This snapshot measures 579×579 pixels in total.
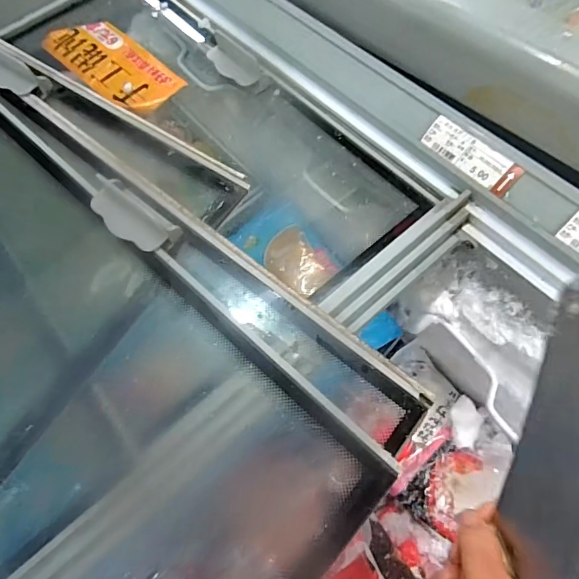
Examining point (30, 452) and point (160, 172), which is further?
point (160, 172)

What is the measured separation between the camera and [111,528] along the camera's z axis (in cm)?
29.2

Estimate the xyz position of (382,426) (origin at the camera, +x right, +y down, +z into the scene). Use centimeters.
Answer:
(6.4, 9.5, 29.2)

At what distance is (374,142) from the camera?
0.414m

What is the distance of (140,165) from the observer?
378 millimetres

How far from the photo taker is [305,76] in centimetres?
44.8

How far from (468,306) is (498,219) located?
0.087 meters

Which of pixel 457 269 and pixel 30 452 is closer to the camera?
pixel 30 452

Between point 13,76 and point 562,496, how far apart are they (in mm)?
565

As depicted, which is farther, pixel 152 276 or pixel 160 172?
pixel 160 172

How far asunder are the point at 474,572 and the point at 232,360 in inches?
8.07

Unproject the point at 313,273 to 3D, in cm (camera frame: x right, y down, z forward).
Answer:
(2.8, -1.9, 49.1)

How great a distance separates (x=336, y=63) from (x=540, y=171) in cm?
23.1

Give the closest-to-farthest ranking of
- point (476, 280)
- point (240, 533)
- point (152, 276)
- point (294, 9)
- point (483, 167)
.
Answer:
1. point (240, 533)
2. point (152, 276)
3. point (483, 167)
4. point (476, 280)
5. point (294, 9)

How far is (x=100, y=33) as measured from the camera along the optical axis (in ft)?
1.681

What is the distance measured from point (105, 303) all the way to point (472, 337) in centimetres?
34.3

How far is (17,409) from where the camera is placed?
305mm

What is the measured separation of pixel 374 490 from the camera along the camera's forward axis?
269mm

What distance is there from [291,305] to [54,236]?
0.671 ft

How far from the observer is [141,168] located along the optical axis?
0.376 m

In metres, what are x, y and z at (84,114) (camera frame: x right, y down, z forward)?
(-0.201, -0.171, 0.411)

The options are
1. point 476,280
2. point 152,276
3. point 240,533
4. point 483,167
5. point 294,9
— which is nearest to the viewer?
point 240,533

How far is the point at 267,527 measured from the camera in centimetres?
27.4
